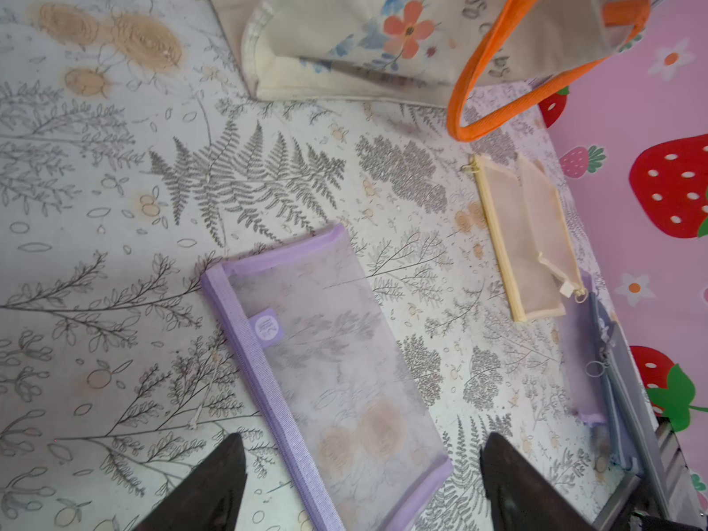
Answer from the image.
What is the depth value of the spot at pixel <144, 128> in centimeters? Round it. Approximately 21 centimeters
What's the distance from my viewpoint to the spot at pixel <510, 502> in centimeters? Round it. Approximately 7 centimeters
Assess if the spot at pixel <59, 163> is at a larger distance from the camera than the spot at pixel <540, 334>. No
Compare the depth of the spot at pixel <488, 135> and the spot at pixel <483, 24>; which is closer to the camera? The spot at pixel <483, 24>
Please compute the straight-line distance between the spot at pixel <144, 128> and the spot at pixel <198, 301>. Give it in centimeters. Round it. Approximately 12 centimeters
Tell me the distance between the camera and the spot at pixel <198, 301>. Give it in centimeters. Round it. Approximately 19 centimeters
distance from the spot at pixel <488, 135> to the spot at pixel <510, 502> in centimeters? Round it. Approximately 51 centimeters
